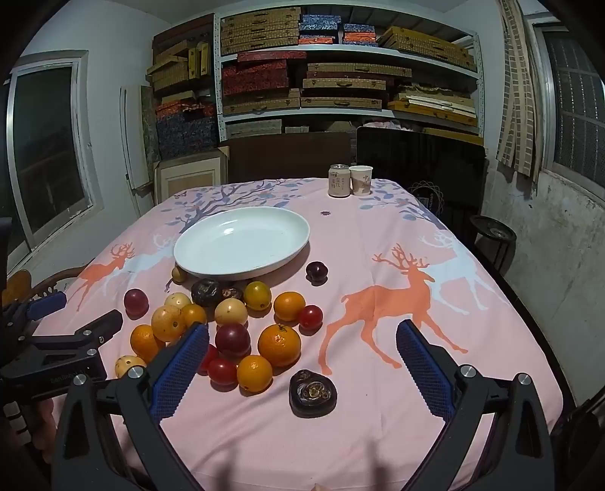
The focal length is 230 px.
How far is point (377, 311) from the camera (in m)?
0.29
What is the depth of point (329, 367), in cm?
22.3
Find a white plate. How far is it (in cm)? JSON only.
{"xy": [253, 241], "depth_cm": 44.7}
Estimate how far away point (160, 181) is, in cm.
147.0
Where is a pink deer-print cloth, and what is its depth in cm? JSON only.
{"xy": [393, 261], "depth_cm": 36.7}
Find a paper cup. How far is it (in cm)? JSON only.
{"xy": [360, 173], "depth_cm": 63.2}
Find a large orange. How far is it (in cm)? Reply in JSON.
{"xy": [278, 342], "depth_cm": 21.8}
